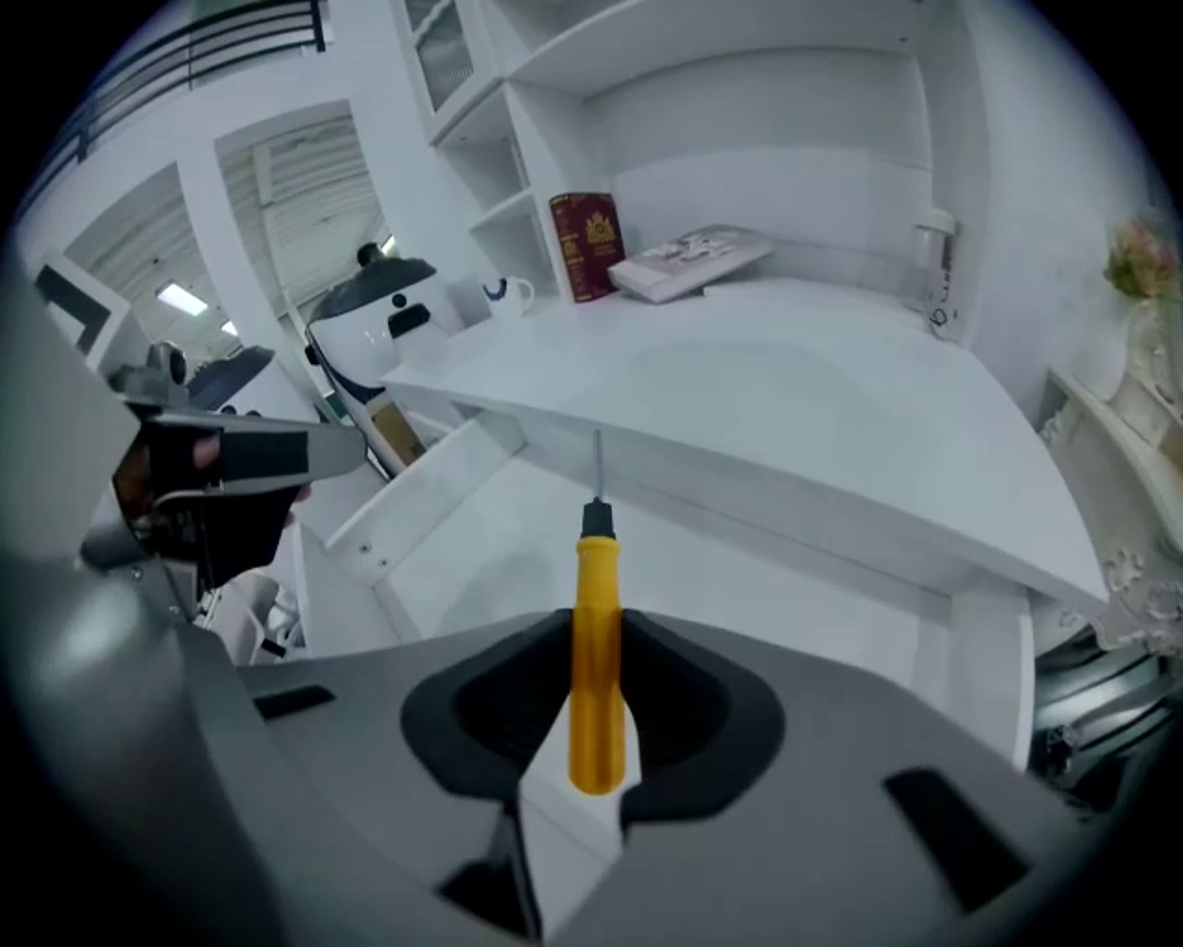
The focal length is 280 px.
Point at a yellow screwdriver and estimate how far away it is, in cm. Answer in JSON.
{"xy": [597, 705], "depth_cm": 8.7}
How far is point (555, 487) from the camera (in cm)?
34.2
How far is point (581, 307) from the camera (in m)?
0.50
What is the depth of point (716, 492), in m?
0.25
